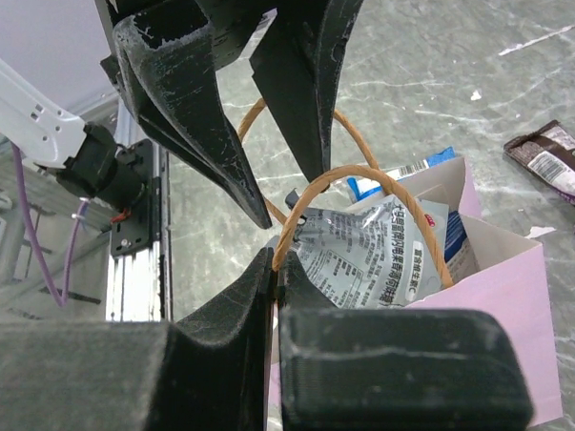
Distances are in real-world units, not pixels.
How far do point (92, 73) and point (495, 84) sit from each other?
0.70 metres

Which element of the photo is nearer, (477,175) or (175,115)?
(175,115)

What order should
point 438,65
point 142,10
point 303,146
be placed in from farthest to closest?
point 438,65 → point 303,146 → point 142,10

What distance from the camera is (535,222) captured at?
355 mm

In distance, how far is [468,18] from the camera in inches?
19.07

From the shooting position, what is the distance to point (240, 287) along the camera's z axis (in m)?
0.11

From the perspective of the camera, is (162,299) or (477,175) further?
(162,299)

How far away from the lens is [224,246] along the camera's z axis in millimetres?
487

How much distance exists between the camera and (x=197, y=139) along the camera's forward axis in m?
0.13

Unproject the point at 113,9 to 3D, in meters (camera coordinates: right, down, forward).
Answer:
(-0.047, -0.056, 0.101)

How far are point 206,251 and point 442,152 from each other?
1.028 feet

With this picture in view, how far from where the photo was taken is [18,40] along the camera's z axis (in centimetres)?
64.8

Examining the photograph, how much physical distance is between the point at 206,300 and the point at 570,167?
1.348 feet

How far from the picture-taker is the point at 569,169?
1.108ft

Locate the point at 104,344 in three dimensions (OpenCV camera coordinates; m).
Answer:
(-0.019, 0.013, 0.038)

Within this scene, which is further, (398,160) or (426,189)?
(398,160)

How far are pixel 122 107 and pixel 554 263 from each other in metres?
0.71

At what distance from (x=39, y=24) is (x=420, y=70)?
624 mm

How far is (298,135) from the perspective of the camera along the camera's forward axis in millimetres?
182

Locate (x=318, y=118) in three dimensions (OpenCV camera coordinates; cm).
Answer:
(1.4, -4.2, 16.1)

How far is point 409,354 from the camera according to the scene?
0.130ft

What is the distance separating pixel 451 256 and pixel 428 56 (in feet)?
1.22

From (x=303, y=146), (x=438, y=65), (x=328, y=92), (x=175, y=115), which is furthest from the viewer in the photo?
(x=438, y=65)
